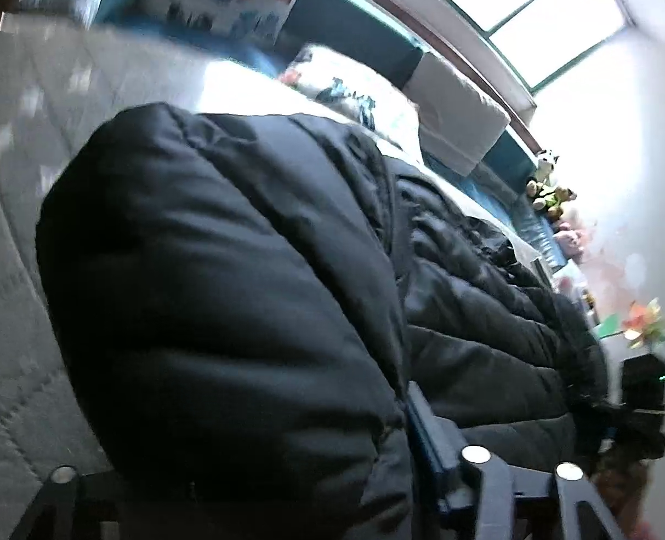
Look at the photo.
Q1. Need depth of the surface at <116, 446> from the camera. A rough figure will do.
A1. That's 6 centimetres.

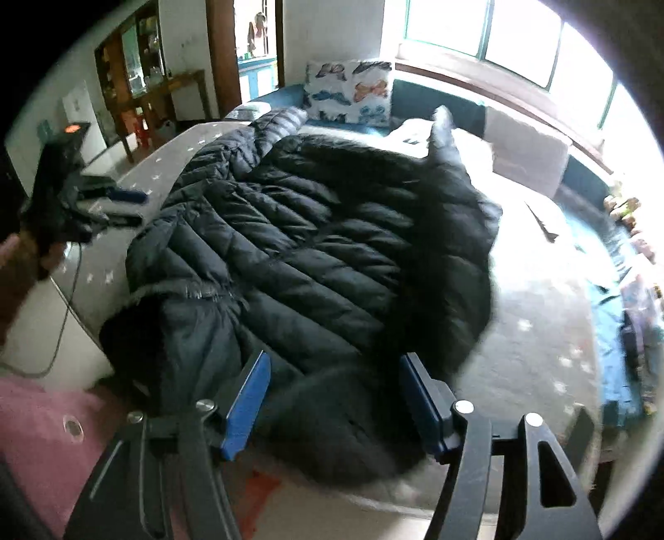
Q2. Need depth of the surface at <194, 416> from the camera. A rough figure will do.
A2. That's 6 centimetres.

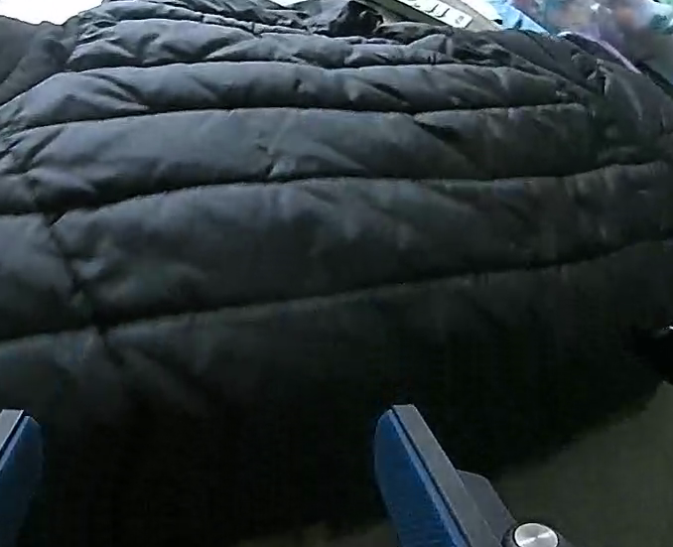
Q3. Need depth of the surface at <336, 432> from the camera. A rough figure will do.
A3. That's 19 centimetres.

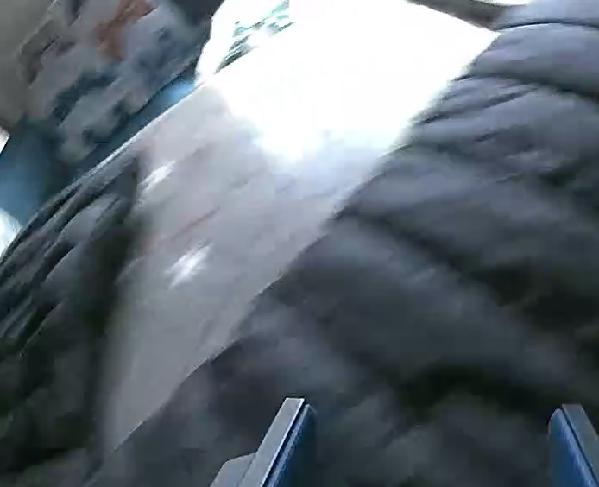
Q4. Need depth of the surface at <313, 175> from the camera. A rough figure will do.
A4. That's 28 centimetres.

